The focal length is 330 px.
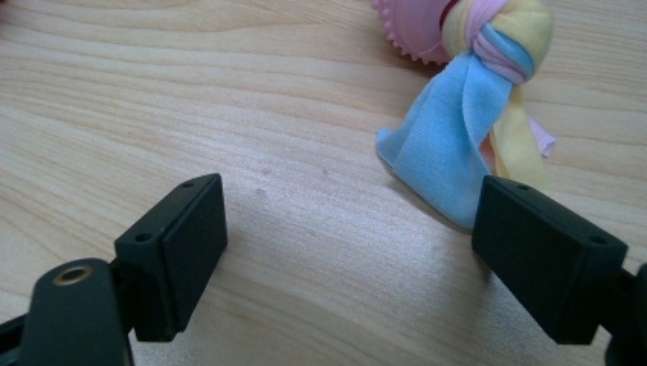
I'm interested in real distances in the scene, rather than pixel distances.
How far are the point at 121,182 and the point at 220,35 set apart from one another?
7.6 centimetres

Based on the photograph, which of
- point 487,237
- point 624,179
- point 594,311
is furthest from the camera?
point 624,179

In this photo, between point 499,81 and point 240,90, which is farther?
point 240,90

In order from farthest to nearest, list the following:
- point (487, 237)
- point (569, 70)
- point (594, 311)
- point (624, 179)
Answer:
point (569, 70), point (624, 179), point (487, 237), point (594, 311)

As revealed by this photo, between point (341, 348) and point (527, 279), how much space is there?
0.159 feet

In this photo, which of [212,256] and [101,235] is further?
[101,235]

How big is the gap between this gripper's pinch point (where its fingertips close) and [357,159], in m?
0.015

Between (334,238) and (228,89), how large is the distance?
73 mm

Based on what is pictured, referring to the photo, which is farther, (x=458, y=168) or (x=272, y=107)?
(x=272, y=107)

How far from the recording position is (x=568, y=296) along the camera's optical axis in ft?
0.201

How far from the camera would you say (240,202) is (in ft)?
0.353

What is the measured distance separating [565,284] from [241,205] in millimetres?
86

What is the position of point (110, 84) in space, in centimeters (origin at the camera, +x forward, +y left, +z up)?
(13.2, 8.5, 3.9)

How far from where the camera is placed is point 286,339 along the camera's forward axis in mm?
89

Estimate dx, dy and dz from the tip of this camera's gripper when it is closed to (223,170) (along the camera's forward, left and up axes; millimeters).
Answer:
(0, 43, 11)

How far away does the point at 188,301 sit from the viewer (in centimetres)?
6.6

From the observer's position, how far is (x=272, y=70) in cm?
13.5

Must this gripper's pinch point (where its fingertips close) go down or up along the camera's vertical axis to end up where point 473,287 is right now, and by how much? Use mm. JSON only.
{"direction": "down", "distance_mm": 24}

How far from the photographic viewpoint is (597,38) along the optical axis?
0.474ft

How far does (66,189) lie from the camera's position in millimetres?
110

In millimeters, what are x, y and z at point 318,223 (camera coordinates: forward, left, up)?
(104, 1, -13)

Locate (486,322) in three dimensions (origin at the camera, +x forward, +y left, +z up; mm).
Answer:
(91, -45, -38)

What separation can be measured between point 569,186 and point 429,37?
0.069m

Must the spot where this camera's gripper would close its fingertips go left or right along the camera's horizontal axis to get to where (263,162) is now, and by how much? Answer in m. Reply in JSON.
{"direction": "left", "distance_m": 0.029}

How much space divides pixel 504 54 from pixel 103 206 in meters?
0.129

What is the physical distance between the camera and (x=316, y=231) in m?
0.103

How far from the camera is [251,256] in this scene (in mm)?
99
